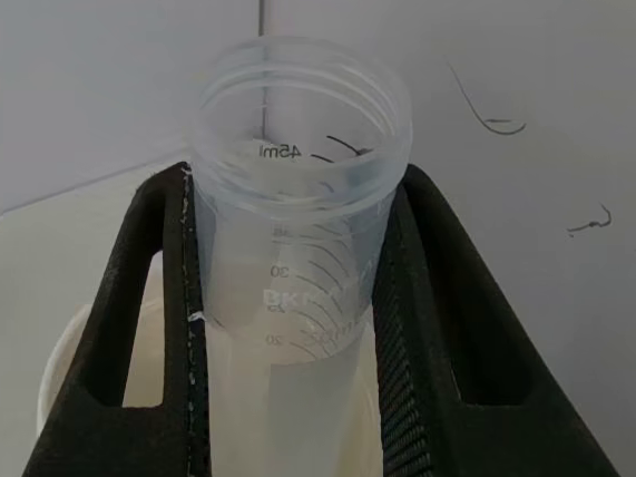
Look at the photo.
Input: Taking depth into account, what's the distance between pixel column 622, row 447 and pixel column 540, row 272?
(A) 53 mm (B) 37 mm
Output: A
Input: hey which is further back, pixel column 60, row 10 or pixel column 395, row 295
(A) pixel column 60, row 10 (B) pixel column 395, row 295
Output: A
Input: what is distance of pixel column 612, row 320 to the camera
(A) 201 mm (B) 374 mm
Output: A
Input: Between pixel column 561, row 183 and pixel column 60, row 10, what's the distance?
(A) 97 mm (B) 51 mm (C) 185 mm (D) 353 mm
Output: C
